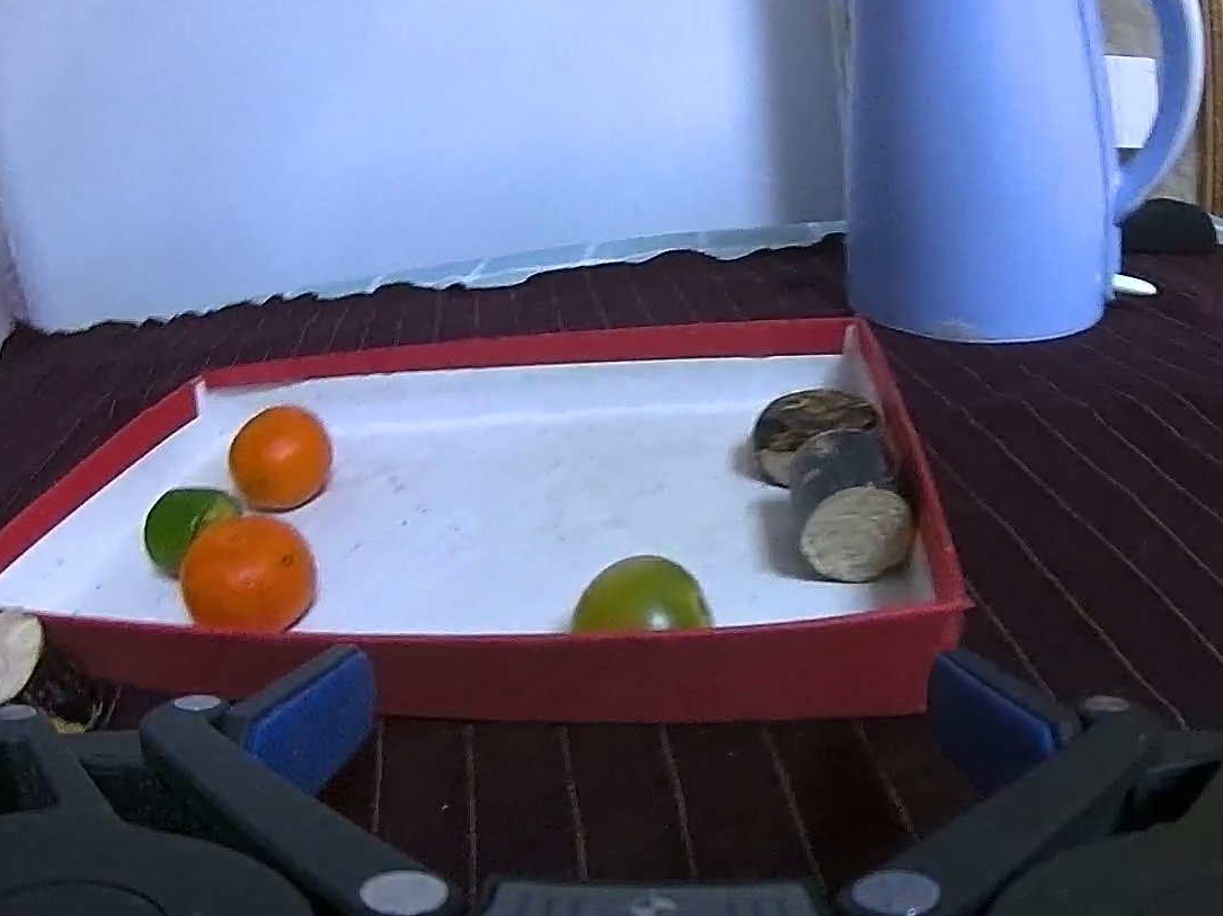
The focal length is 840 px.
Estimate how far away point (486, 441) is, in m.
0.351
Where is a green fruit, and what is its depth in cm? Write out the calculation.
Location: (641, 596)
Edges: (580, 596), (701, 591)
Size in the image = sqrt((701 - 580)^2 + (596 - 591)^2) = 121 px
True size: about 2.9 cm
Distance = focal length * true size / size in the image = 840 * 2.9 / 121 = 20.1 cm
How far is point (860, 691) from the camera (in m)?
0.184
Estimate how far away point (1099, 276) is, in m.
0.401
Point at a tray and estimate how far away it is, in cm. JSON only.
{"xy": [658, 669], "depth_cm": 18.4}
